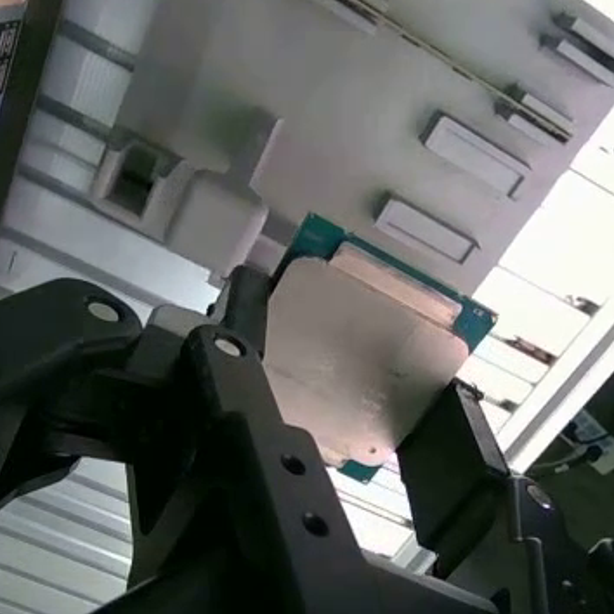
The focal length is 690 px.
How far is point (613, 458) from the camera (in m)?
1.415
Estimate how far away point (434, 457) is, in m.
0.142
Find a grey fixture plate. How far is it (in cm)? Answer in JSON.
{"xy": [323, 96], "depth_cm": 34.3}
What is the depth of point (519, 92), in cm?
33.6
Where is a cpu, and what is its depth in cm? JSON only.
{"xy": [363, 361], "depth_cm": 14.3}
